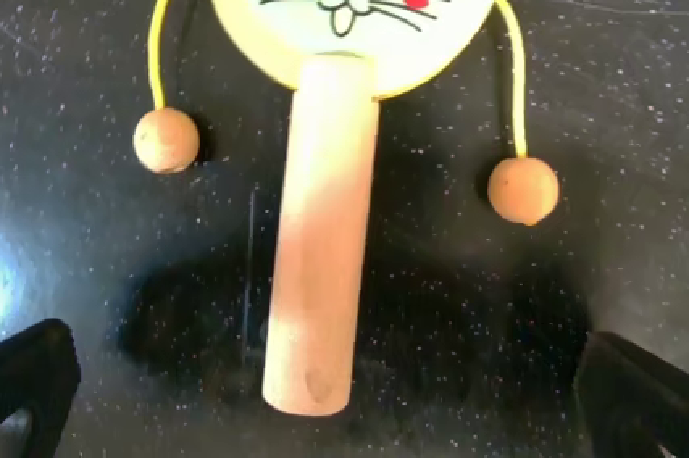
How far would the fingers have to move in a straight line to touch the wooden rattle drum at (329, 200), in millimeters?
~28 millimeters

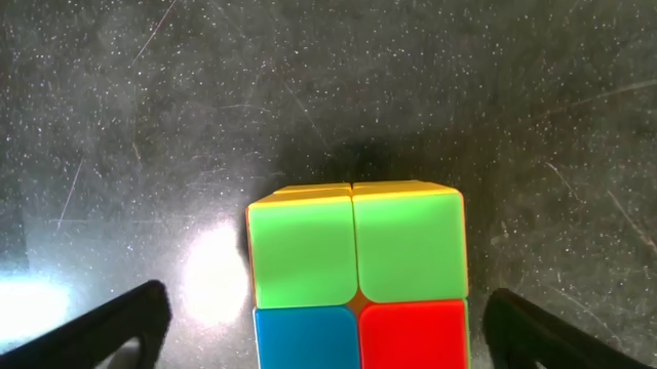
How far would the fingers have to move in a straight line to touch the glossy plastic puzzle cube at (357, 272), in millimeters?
~24 millimeters

